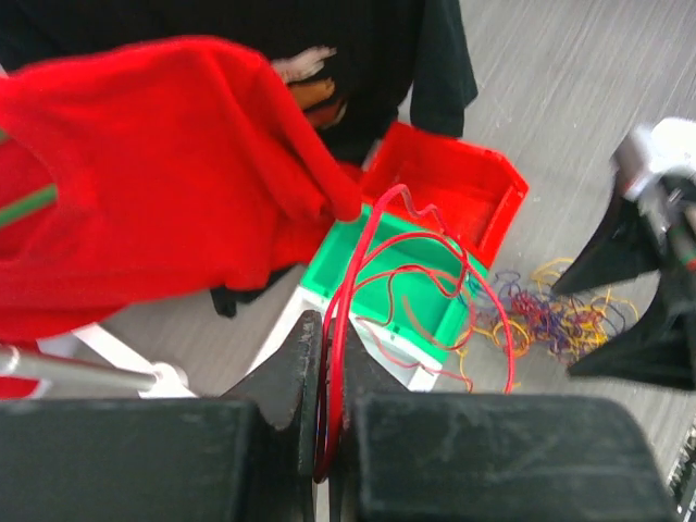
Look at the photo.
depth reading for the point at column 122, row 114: 276mm
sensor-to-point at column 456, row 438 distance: 33mm
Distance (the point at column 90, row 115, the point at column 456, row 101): 302mm
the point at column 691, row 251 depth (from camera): 280mm
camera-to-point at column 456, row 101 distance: 430mm
